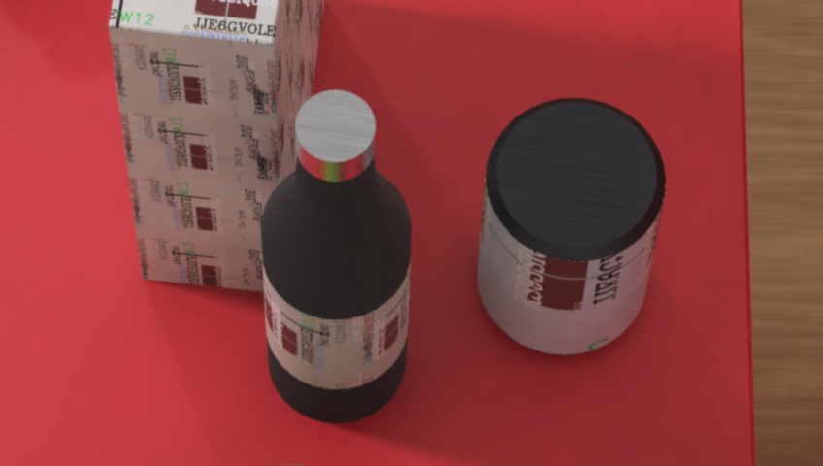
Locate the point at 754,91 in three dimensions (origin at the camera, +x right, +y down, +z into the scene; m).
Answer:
(0.244, -0.100, 2.493)

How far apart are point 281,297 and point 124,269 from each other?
0.150 meters

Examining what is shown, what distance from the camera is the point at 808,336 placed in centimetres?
241.7

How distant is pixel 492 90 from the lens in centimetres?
157.8

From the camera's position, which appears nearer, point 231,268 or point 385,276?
point 385,276

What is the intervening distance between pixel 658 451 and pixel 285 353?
0.561 feet

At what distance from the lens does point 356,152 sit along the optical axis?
4.293ft

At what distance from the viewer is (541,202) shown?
4.707 ft

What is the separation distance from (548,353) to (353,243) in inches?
7.22

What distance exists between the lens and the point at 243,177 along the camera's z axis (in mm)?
1429

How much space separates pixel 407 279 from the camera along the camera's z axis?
142.3 centimetres

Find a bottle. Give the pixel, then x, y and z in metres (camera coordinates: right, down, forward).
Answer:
(336, 268), at (-0.029, 0.014, 1.373)

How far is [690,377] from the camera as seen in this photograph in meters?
1.523

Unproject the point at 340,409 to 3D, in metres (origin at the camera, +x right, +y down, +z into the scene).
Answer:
(-0.030, 0.075, 1.496)

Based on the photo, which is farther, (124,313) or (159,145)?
(124,313)

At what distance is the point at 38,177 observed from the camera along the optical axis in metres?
1.557

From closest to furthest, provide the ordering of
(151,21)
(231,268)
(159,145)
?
(151,21)
(159,145)
(231,268)

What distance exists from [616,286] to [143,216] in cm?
20.1
